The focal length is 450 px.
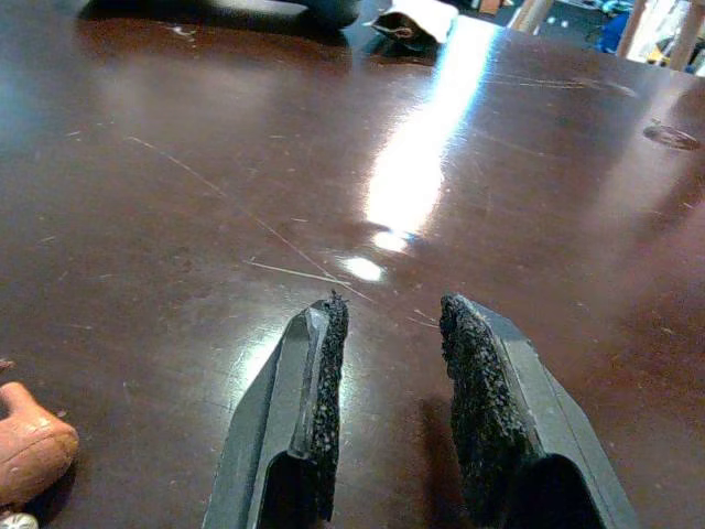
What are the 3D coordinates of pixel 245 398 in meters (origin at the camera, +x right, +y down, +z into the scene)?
(-0.018, 0.024, 0.077)

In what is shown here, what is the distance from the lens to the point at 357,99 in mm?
269

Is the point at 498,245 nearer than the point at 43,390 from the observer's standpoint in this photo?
No

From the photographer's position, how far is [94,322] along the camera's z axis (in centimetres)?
12.5

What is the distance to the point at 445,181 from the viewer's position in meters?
0.212

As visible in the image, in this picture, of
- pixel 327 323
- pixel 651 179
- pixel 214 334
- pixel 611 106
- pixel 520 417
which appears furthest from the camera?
pixel 611 106

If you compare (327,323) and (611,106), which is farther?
(611,106)

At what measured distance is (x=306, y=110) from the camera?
0.246 meters

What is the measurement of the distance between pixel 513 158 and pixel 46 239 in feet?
0.711

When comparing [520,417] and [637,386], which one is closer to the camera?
[520,417]

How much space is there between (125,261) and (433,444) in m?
0.109

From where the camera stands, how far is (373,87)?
0.287 meters

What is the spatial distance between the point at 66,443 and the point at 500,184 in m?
0.197

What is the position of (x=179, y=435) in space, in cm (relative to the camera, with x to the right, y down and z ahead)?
(-4.0, 4.1, 10.4)

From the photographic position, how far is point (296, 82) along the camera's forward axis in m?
0.276

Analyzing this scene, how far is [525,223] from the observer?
0.639 feet

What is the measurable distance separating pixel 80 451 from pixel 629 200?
0.249 metres

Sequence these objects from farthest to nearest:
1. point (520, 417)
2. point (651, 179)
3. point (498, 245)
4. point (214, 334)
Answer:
point (651, 179) > point (498, 245) > point (214, 334) > point (520, 417)

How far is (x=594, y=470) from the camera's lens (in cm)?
6.4

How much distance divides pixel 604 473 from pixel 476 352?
0.028m

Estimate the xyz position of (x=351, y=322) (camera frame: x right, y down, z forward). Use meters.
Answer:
(0.000, 0.019, 0.138)

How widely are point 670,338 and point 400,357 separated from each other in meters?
0.098

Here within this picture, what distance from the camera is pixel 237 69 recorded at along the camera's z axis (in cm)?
27.6
